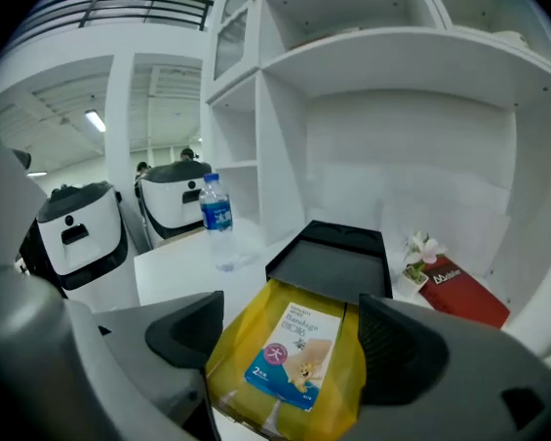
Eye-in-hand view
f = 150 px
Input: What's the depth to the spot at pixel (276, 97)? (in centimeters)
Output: 32.9
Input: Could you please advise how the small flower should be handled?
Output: Gently, without crushing the petals
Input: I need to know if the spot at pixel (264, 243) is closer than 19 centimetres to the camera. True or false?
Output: False
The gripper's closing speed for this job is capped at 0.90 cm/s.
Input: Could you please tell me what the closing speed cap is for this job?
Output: The closing speed is capped at 0.90 cm/s.
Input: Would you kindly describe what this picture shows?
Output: A gripper's two dark jaws reach toward a small printed box in a yellow container on a white surface, with a bottle, a flower, a red item and white shelving around it.
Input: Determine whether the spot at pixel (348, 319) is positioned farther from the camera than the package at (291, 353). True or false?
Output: True
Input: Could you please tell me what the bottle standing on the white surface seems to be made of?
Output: Clear plastic
